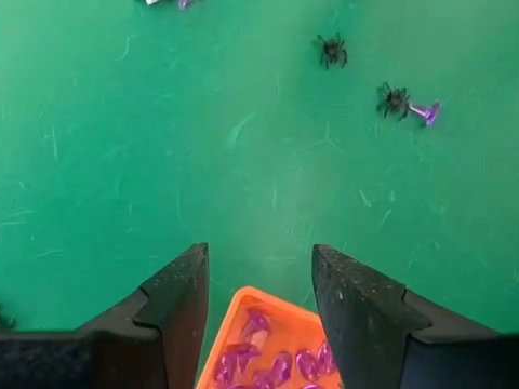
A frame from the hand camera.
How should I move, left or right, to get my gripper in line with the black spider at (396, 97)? Right, judging by the image.
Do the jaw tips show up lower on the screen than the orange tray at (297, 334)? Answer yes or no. No.
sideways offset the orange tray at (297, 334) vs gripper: Something like 0.039 m to the right.
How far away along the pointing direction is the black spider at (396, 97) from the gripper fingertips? The black spider at (396, 97) is 0.212 m ahead.
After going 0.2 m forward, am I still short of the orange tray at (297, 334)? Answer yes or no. no
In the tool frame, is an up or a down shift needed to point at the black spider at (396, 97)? It's up in the gripper's frame.
